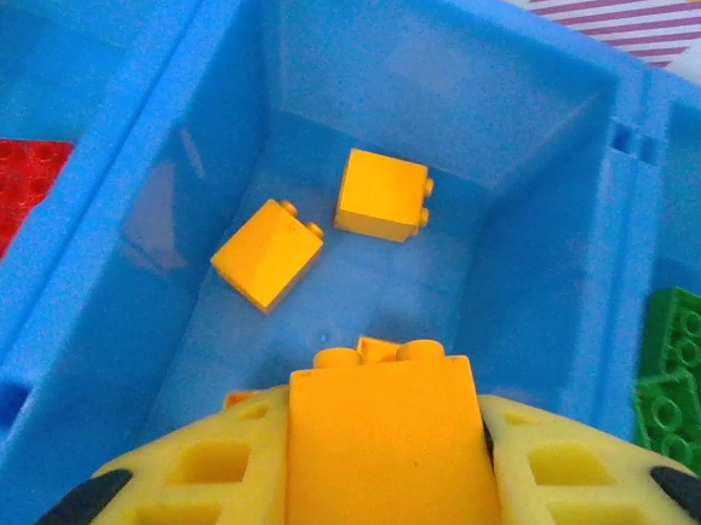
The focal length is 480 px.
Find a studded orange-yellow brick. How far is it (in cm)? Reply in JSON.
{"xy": [389, 446], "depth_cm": 7.3}
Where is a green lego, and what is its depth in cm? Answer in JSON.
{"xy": [682, 335], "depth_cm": 25.4}
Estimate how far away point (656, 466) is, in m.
0.06
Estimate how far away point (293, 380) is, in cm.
7.9
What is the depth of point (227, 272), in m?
0.20
